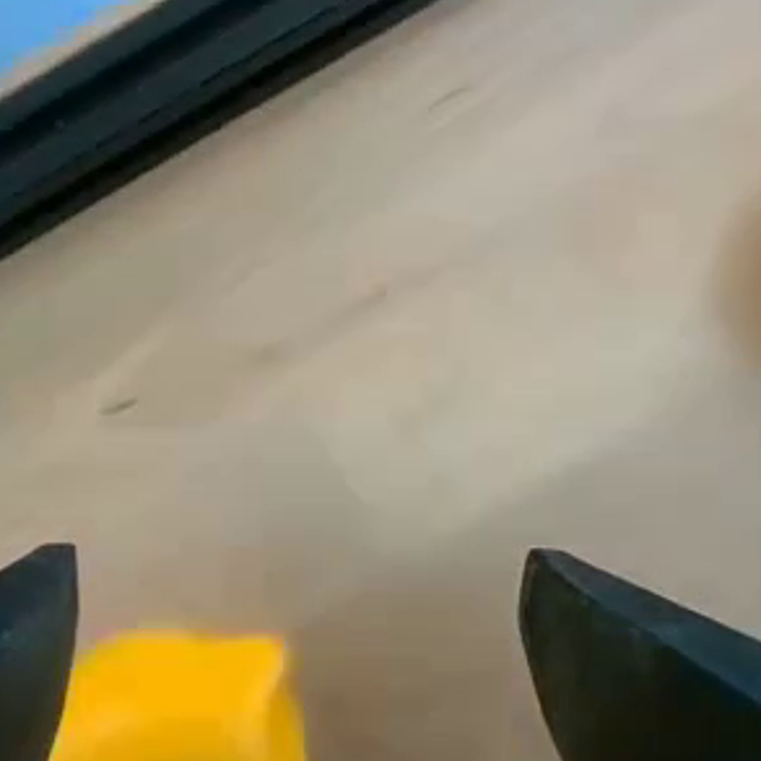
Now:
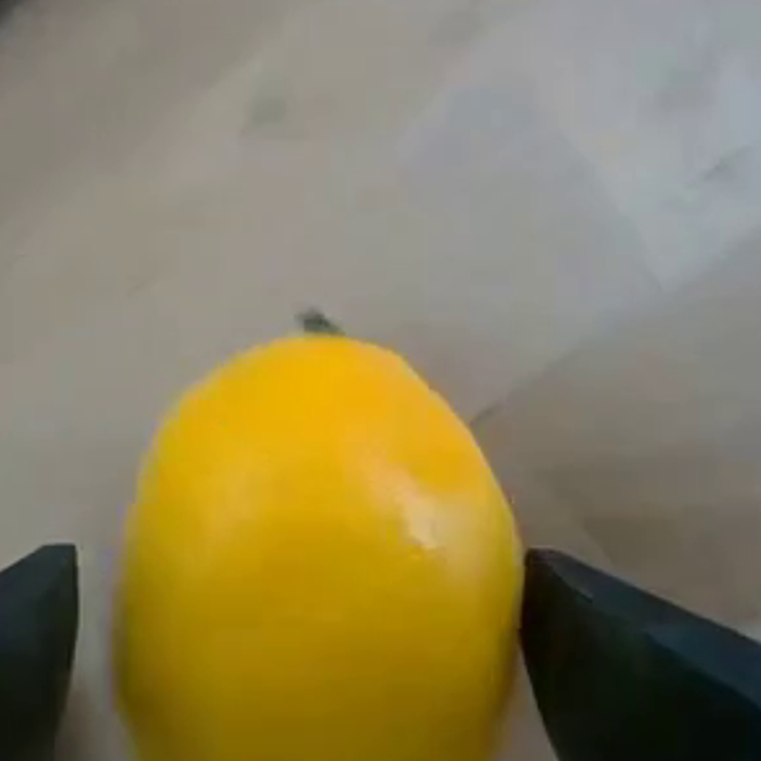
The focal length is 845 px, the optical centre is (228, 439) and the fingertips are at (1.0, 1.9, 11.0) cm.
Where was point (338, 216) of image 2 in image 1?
[173, 486]
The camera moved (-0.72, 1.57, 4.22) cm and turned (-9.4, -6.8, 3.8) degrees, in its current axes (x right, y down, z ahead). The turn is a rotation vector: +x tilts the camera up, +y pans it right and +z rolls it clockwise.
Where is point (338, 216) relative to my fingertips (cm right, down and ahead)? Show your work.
Same point in image 1: (173, 486)
Lens distortion: small
Without the rotation = (173, 486) rotated by (9.4, 6.8, -3.8) degrees = (272, 347)
Shift in y = 347 − 216 = 131 px
Pixels from centre = 347 − 439 = -92 px
Depth = (focal length × move down − pixels from centre × move ahead) ÷ shift = (845 × 1.57 − (-92) × 4.22) ÷ 131 = (1326.65 − (-388.24)) ÷ 131 = 1714.89 ÷ 131 = 13.1 cm
Right of the camera = (x − centre x) × depth ÷ focal length = (338 − 228) × 13.1 ÷ 845 = 1.7 cm
Down from the camera = (y − centre y) × depth ÷ focal length = (216 − 439) × 13.1 ÷ 845 = -3.5 cm
Offset = (right, down, depth) − fingertips = (1.7, -3.5, 13.1) − (1.0, 1.9, 11.0) = (0.7, -5.4, 2.1) cm
Is that point where the fingertips would close? no
